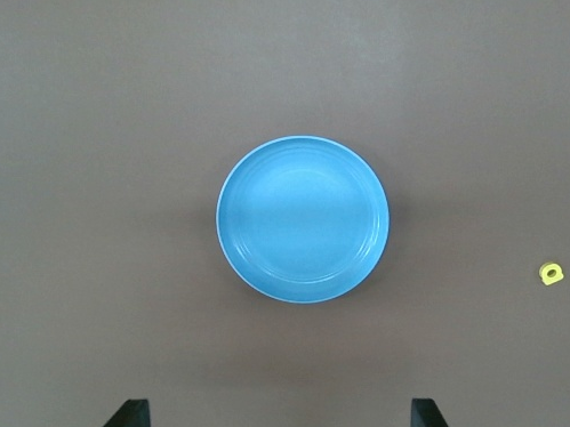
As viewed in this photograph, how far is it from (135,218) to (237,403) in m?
0.279

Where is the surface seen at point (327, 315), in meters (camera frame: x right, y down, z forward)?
(0.054, 0.130, 0.552)

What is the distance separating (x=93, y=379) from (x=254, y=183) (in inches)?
13.75

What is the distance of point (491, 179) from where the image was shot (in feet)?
1.655

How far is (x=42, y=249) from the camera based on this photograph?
0.560 metres

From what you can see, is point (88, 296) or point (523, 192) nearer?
point (523, 192)

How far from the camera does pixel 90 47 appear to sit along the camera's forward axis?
50.6cm

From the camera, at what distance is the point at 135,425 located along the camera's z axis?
0.136 meters

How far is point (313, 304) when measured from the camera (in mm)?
550

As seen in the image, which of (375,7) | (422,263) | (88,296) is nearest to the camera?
(375,7)

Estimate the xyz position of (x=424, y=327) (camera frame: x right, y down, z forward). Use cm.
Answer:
(17.8, 14.5, 54.6)

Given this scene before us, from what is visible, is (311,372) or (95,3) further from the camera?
(311,372)

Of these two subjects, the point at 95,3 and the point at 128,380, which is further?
the point at 128,380

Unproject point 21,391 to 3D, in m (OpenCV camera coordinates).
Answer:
(-0.359, 0.242, 0.604)

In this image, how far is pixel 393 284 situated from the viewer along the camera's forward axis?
1.766 feet

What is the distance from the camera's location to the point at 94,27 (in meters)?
0.502

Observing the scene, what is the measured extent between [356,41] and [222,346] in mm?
401

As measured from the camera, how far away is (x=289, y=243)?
0.529 meters

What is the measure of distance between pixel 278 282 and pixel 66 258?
0.265m

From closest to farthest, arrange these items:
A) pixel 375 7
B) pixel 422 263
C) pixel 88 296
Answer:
pixel 375 7, pixel 422 263, pixel 88 296

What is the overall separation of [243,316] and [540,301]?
0.375 m

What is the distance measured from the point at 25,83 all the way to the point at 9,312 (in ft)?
0.941

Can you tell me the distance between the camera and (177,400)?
0.592 meters
